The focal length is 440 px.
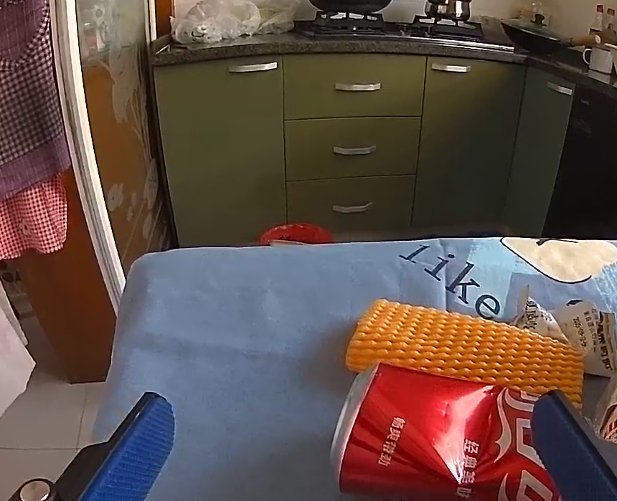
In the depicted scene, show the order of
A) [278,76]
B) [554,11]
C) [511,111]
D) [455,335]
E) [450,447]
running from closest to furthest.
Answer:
[450,447], [455,335], [278,76], [511,111], [554,11]

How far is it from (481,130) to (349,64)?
1.763ft

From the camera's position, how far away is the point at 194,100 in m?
1.28

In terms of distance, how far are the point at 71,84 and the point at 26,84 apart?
11.6 cm

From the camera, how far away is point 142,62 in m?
1.20

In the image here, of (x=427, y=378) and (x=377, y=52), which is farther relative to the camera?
(x=377, y=52)

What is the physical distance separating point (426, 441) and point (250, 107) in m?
1.29

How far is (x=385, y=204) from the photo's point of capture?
157.4 centimetres

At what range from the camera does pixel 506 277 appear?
30.8 centimetres

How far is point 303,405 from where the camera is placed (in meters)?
0.24

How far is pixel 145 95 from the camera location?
1244 millimetres

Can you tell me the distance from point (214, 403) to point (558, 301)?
9.97 inches

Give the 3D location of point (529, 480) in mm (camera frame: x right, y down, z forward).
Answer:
(84, 88, 138)

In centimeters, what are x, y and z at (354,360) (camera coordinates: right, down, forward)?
(2.6, 6.3, 24.5)

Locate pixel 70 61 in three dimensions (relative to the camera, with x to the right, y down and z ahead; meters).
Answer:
(-0.405, -0.320, 0.619)

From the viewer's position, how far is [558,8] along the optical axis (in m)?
1.58

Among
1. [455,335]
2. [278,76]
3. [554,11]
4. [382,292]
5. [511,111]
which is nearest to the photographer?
[455,335]

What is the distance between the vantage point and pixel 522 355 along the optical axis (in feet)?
0.74

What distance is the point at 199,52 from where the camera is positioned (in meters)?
1.20

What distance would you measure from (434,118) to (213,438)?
140.2cm

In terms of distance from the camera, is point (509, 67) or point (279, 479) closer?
point (279, 479)

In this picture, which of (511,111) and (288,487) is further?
(511,111)

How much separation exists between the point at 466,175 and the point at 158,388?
59.61 inches
